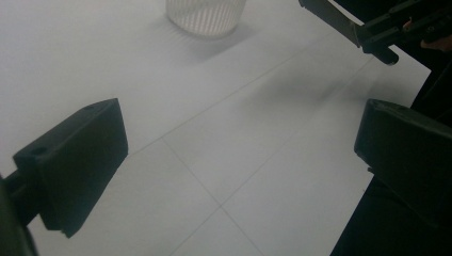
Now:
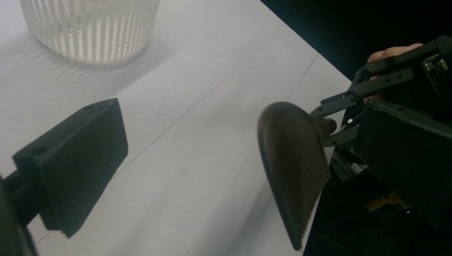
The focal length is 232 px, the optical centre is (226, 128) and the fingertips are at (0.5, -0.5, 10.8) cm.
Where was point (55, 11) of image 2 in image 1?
[184, 1]
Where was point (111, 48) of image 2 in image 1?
[213, 25]
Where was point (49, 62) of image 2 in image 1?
[175, 33]
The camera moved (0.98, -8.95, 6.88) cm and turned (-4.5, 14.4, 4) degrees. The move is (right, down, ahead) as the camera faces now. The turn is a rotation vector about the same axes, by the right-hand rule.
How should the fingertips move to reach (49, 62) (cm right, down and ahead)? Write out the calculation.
Match in image 1: (175, 33)
Lens distortion: small
Without the rotation = (175, 33) rotated by (4.5, -14.4, -4) degrees = (97, 7)
Parallax in y = 7 - 62 = -55 px
Pixels from centre = 7 - 128 = -121 px
Depth = (focal length × move down - pixels from centre × move ahead) / parallax = (232 × (-8.95) - (-121) × 6.88) / (-55) = (-2076.4 - (-832.48)) / (-55) = -1243.92 / (-55) = 22.6 cm
Right of the camera ≈ -17.4 cm
Down from the camera ≈ -6.5 cm
Offset = (right, down, depth) - fingertips = (-17.4, -6.5, 22.6) - (0.5, -0.5, 10.8) = (-17.9, -6.0, 11.8) cm
Would closing now pinch that exact spot? no
